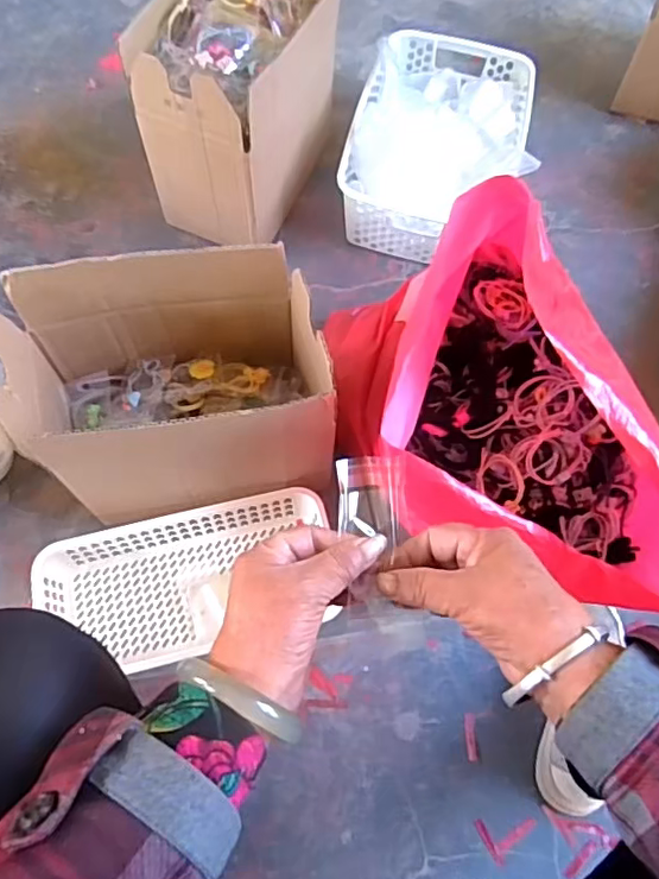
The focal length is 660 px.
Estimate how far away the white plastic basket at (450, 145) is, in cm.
81.5
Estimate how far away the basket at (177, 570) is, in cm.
62.5
